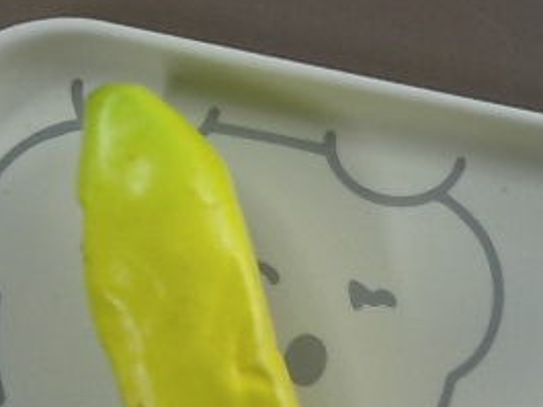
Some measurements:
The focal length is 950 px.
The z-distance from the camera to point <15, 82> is 0.196 m.
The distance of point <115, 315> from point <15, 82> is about 0.056 m.
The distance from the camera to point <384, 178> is 0.204 m.
